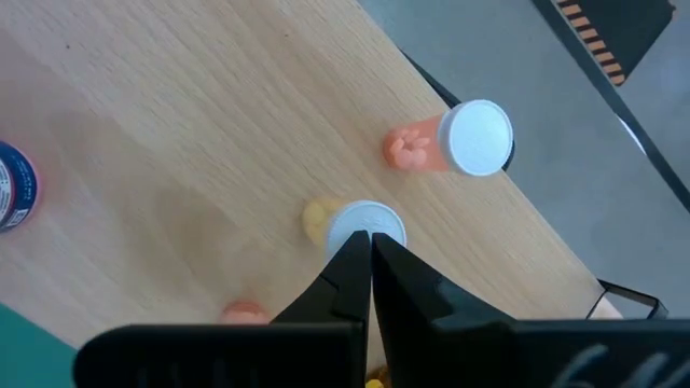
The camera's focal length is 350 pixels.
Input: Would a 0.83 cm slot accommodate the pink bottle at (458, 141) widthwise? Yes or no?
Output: no
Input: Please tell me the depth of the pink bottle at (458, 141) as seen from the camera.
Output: approx. 4.4 in
